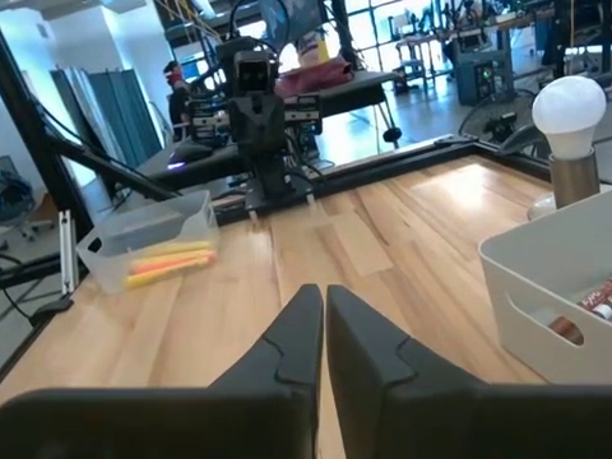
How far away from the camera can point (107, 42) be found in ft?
14.213

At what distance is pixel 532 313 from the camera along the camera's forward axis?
27.3cm

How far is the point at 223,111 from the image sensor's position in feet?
1.845

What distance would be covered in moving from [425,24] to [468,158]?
426.0 centimetres

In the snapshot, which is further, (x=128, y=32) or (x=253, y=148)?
(x=128, y=32)

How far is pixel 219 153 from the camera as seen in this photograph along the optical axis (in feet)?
3.506

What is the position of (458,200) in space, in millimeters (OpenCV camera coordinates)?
(212, -40, 591)

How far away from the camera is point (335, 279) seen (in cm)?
47.9

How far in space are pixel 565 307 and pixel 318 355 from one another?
22.2 centimetres

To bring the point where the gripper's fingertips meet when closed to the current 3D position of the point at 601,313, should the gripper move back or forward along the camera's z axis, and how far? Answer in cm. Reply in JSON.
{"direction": "forward", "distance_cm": 20.6}

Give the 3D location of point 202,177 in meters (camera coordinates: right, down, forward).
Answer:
(-0.266, -0.132, 1.046)

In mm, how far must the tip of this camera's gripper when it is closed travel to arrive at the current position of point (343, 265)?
397

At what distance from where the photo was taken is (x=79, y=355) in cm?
46.3

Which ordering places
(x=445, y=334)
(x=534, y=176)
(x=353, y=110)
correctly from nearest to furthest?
(x=445, y=334)
(x=534, y=176)
(x=353, y=110)

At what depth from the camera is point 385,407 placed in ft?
0.203

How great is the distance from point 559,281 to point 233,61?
18.93 inches

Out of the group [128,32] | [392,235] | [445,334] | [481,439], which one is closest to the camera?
[481,439]

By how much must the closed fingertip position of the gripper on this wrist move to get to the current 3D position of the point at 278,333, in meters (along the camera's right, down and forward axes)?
(-0.010, 0.000, -0.034)

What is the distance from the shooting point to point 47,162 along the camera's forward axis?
675mm

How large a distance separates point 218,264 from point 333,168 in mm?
333

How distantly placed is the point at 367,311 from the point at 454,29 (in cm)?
493.9

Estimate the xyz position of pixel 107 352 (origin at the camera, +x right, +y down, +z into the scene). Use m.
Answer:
(-0.224, 0.139, 0.454)

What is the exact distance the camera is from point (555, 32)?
4032 millimetres

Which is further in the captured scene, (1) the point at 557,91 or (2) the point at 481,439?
(1) the point at 557,91

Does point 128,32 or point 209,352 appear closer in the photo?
point 209,352

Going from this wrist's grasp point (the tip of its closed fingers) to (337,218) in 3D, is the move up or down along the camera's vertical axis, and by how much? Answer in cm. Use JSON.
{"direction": "up", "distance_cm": 3.6}

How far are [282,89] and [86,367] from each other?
902 mm
